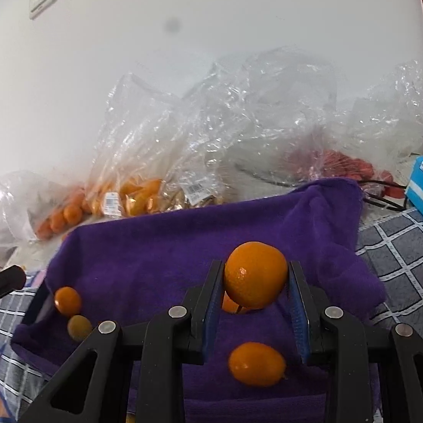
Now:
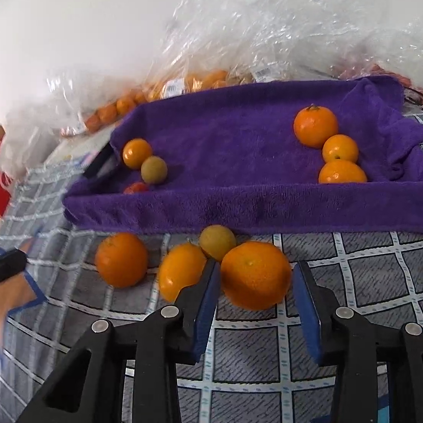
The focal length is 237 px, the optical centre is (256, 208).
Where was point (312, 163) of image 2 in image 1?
[232, 334]
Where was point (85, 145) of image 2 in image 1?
[37, 259]
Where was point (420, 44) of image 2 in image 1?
[384, 115]
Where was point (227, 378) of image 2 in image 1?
out of view
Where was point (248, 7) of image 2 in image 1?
[180, 99]
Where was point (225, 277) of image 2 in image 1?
out of view
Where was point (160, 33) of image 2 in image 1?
[100, 132]
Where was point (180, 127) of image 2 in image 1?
[111, 263]
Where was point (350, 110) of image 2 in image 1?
[290, 238]
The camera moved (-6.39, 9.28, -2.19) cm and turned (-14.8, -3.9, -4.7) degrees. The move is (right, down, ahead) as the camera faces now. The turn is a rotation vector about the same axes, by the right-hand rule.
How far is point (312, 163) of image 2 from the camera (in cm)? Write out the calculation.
In image 1: (232, 334)
Lens distortion: too large to triangulate
Estimated depth ≈ 20.3 cm
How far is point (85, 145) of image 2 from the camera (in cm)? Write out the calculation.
In image 1: (37, 259)
Lens distortion: too large to triangulate
Estimated depth ≈ 32.9 cm
